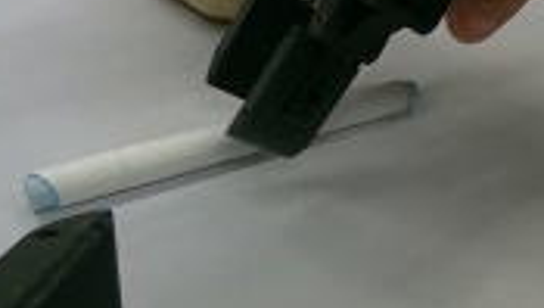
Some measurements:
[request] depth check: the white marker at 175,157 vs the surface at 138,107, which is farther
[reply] surface at 138,107
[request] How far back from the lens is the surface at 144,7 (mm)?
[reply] 316
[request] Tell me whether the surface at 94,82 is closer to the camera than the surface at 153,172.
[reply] Nope.
